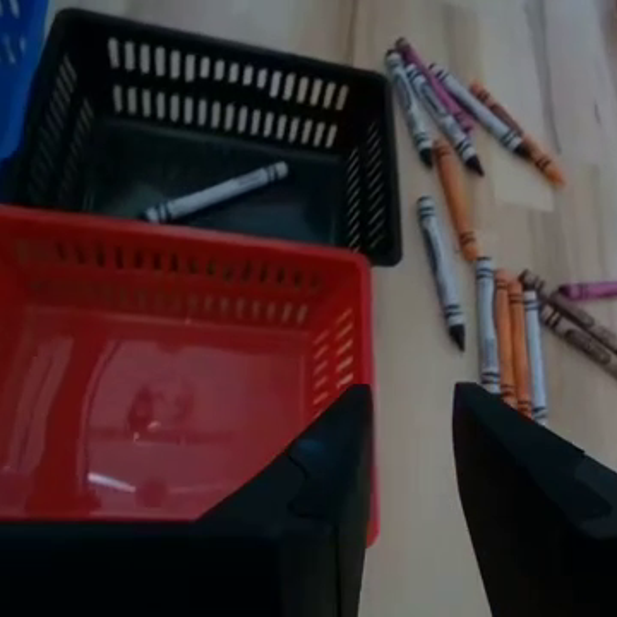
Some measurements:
The red basket at (125, 352) never gets reached by a sideways scan starting at the image centre if the scan goes which way, left or right?
Right.
If someone blew on the black basket at (168, 108) from the side facing away from the middle of the photo, which way would it drift in the image, left or right?
Right.
If the photo were flipped horizontally, which side would the grey crayon at (427, 206) be on, right or left?
Left.
